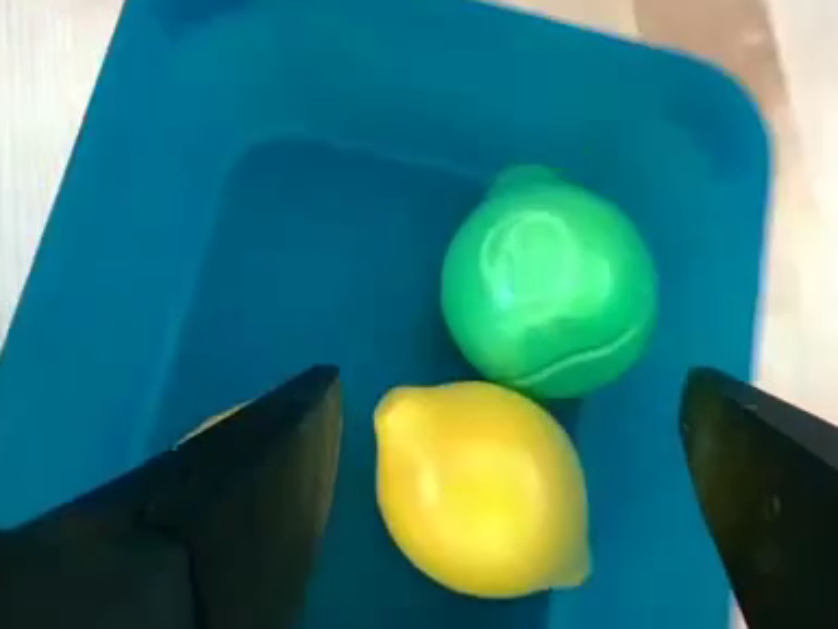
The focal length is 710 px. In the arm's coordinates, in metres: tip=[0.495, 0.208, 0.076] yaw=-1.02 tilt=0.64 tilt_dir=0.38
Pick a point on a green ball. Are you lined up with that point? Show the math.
Green ball: pixel (547, 284)
Going straight down, the gripper lands at: (479, 415)
Error right in the image ≈ 0.013 m
Error up in the image ≈ 0.026 m
Image right, in the arm's axes = (cos(yaw), sin(yaw)) = (cos(-1.02), sin(-1.02)) = (0.523, -0.852)
Image up, in the arm's axes = (-sin(yaw), cos(yaw)) = (0.852, 0.523)
Move = error right · image right + error up · image up = 0.013 · (0.523, -0.852) + 0.026 · (0.852, 0.523) = (0.029, 0.003) m
New position = tip + move = (0.495, 0.208) + (0.029, 0.003) = (0.524, 0.211) m
Distance to move = √(0.029² + 0.003²) = 0.029 m
Lined up (within 0.02 m)? 0.029 ≥ 0.02, so no
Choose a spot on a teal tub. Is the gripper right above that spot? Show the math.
Teal tub: pixel (142, 247)
Going straight down, the gripper lands at: (479, 415)
Error right in the image ≈ -0.071 m
Error up in the image ≈ 0.034 m
Image right, in the arm's axes = (cos(yaw), sin(yaw)) = (cos(-1.02), sin(-1.02)) = (0.523, -0.852)
Image up, in the arm's axes = (-sin(yaw), cos(yaw)) = (0.852, 0.523)
Move = error right · image right + error up · image up = -0.071 · (0.523, -0.852) + 0.034 · (0.852, 0.523) = (-0.008, 0.078) m
New position = tip + move = (0.495, 0.208) + (-0.008, 0.078) = (0.487, 0.286) m
Distance to move = √((-0.008)² + 0.078²) = 0.078 m
Lined up (within 0.02 m)? 0.078 ≥ 0.02, so no
